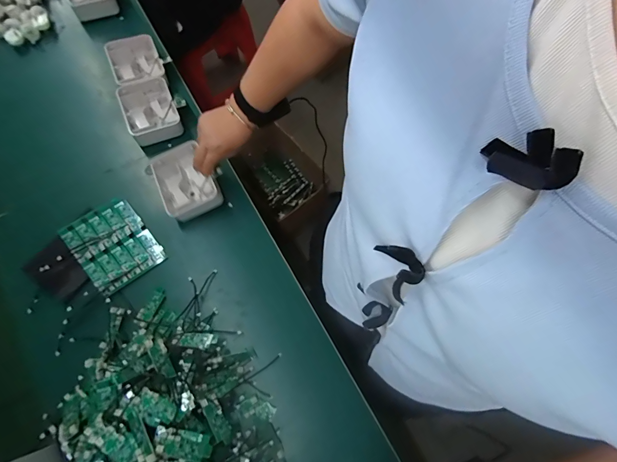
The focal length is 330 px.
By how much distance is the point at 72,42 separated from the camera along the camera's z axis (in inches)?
30.68

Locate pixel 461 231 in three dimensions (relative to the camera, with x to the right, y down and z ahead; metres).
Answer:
(0.095, 0.000, 0.208)

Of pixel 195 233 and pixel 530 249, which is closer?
pixel 530 249

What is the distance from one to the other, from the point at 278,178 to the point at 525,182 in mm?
1200

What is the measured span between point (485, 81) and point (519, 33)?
2.4 centimetres

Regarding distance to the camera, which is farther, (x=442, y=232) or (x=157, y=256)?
(x=157, y=256)

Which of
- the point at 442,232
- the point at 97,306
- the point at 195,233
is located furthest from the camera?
the point at 195,233

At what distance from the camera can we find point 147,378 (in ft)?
1.540

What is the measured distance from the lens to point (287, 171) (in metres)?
1.337

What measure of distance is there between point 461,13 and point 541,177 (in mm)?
102

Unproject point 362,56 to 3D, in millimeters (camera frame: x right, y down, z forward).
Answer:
(39, -126, 241)

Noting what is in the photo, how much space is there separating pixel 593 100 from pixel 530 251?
2.97 inches

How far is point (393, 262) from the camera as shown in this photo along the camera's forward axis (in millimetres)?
248

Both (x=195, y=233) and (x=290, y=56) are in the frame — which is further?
(x=195, y=233)

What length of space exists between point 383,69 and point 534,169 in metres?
0.118

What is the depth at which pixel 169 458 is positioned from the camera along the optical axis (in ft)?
1.405

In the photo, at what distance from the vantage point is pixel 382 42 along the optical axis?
8.96 inches

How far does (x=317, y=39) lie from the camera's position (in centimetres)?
43.2

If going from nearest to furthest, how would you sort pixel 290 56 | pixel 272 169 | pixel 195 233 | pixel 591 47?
pixel 591 47
pixel 290 56
pixel 195 233
pixel 272 169

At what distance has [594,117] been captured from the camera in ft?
0.483

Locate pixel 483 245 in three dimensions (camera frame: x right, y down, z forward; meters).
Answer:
(0.103, 0.009, 0.197)

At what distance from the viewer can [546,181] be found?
0.530 feet

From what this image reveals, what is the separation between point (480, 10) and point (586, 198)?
0.363ft
